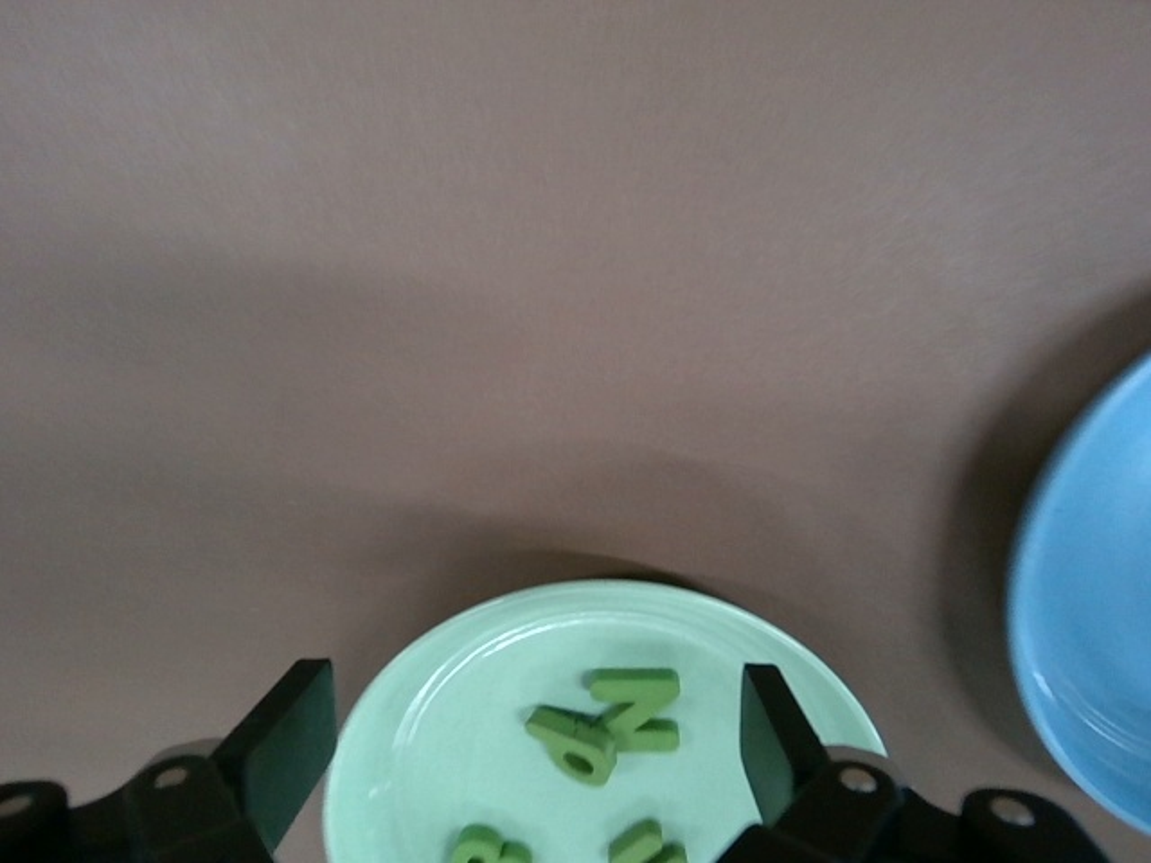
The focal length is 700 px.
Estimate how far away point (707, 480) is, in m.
0.234
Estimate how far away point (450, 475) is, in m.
0.238
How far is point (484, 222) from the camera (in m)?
0.219
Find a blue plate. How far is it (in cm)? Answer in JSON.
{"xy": [1081, 579], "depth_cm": 22.3}
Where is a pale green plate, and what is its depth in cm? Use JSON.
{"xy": [437, 756], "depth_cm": 25.8}
